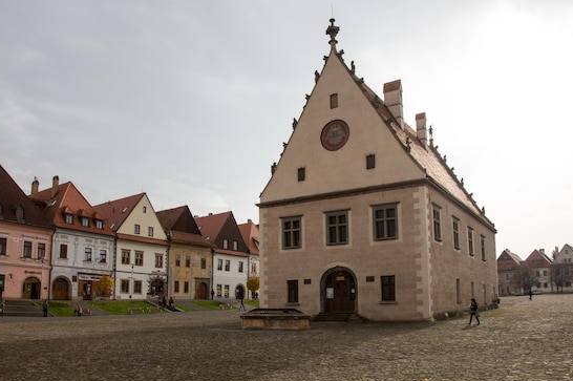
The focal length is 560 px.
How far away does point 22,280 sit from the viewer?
52438 millimetres

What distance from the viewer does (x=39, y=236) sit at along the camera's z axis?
54.5 metres

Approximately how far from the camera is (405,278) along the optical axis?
3042 cm

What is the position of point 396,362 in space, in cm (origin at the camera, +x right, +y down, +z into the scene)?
(268, 420, 1385)

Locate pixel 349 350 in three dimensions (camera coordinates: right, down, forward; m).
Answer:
(1.87, 4.71, 16.71)

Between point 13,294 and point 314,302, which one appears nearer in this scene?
point 314,302

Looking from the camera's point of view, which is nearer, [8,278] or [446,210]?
[446,210]

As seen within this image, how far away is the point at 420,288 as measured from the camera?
97.9 feet

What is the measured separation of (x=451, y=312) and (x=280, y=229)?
1132 centimetres

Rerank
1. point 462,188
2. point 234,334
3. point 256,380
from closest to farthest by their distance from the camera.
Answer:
point 256,380, point 234,334, point 462,188

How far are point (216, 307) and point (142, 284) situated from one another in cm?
950

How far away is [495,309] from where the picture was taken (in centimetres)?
4414

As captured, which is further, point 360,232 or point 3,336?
point 360,232

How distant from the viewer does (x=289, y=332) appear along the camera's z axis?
2408 centimetres

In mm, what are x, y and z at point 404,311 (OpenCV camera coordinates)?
(6295, 6437, 30230)

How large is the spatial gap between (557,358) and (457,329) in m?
10.6

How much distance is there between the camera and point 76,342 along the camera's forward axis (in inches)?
780

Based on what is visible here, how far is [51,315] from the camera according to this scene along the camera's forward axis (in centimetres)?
4470

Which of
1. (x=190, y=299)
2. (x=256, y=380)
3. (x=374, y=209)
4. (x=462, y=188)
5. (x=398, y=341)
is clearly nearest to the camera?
(x=256, y=380)

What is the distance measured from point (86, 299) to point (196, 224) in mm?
23004

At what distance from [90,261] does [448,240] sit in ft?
131

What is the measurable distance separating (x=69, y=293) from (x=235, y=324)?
1296 inches

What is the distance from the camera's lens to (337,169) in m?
34.0
